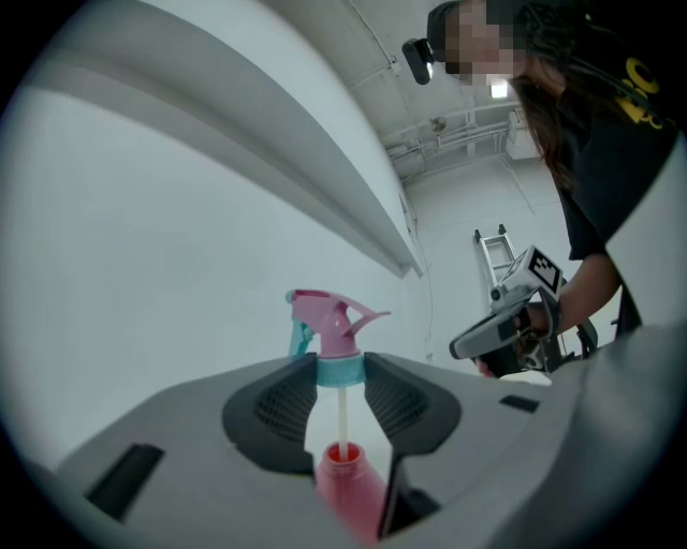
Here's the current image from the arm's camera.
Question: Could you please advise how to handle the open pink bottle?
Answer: Keep it upright and steady so that anything inside doesn't spill.

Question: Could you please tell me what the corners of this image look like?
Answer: Dark, with fisheye-style vignetting

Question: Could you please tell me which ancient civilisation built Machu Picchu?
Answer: The Inca civilisation

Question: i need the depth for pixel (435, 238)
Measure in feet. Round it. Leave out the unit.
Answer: 7

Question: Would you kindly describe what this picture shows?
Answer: A gripper holds a pink and teal spray nozzle above the open neck of a pink bottle, while a person in dark clothing stands to the right holding another device in a white-walled room.

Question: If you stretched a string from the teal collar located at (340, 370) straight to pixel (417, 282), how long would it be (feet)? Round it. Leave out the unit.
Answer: 6

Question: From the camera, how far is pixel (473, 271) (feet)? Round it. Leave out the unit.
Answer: 5

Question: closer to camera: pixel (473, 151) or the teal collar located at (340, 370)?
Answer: teal collar located at (340, 370)

